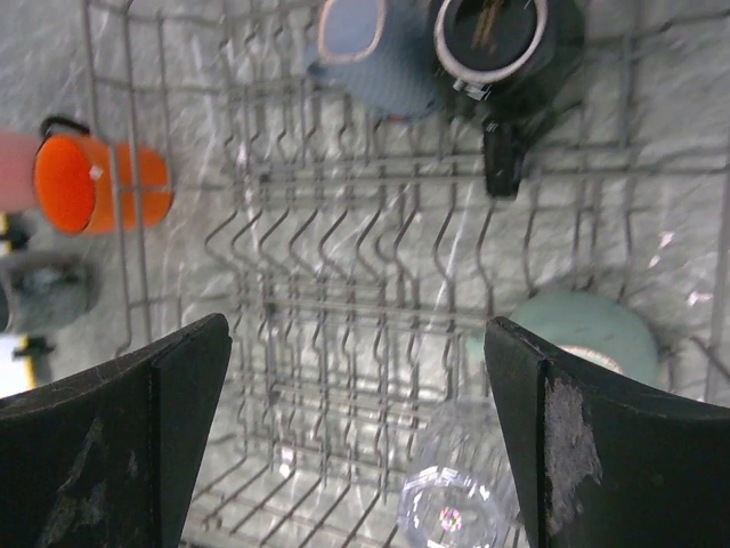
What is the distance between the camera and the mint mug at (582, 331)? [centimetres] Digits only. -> 25.1
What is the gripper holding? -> It doesn't appear to be holding anything.
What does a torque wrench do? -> It tightens a fastener to a chosen torque.
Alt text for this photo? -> Robot gripper above a wire dish rack with cups
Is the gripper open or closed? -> The gripper is open, with a wide gap between its two fingers.
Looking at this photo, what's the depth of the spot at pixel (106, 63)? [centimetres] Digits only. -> 46.9
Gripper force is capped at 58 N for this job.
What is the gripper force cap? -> 58 N
